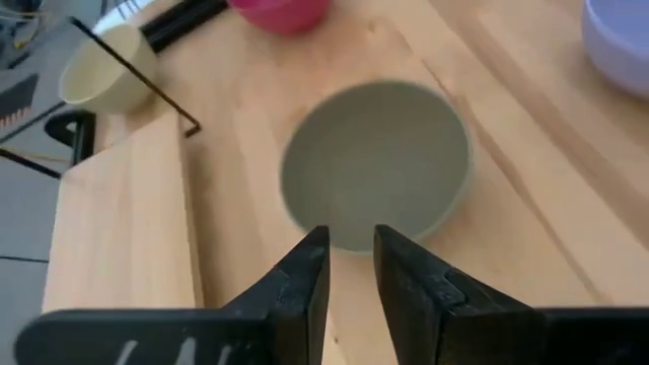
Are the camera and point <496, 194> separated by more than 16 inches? No.
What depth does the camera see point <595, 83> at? 11.1 inches.
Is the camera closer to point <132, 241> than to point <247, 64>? Yes.
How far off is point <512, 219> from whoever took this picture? 10.2 inches.
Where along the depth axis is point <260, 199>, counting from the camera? 14.1 inches.
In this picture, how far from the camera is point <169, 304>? 11.4 inches.
